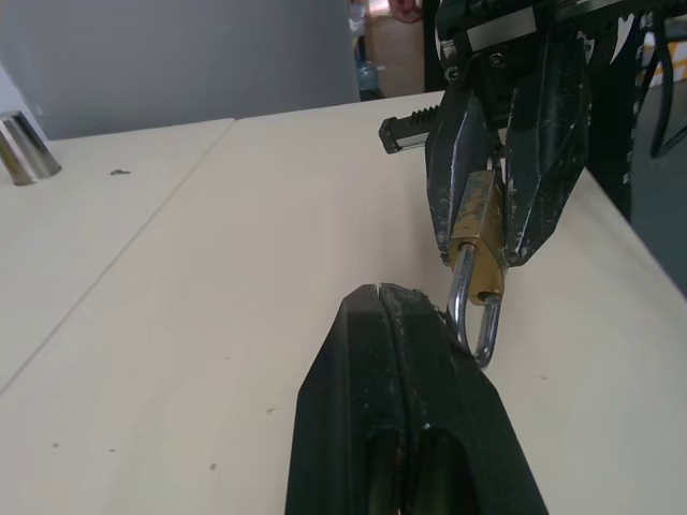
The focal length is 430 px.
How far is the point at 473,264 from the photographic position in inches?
3.74

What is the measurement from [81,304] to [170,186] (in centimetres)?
18.6

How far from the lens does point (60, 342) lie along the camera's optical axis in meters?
0.273

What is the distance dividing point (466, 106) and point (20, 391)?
28.4 cm

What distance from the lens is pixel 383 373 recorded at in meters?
0.065

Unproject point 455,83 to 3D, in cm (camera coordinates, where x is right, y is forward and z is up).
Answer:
(3.7, 13.9, 5.8)

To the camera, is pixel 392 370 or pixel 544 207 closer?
pixel 392 370

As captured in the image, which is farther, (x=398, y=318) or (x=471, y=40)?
(x=471, y=40)

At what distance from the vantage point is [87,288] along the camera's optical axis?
318mm

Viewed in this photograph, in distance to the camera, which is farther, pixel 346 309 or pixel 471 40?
pixel 471 40

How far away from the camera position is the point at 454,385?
6.4 centimetres

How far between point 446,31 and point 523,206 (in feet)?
0.260

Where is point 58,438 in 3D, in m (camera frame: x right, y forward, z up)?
(-0.147, 0.215, -0.092)

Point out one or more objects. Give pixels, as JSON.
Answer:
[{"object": "slippery steel shackle", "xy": [472, 311]}]

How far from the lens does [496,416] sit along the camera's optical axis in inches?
2.41

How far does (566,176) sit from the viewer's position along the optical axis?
10.1 centimetres

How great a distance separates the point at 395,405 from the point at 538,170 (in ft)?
0.221

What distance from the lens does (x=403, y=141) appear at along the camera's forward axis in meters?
0.181
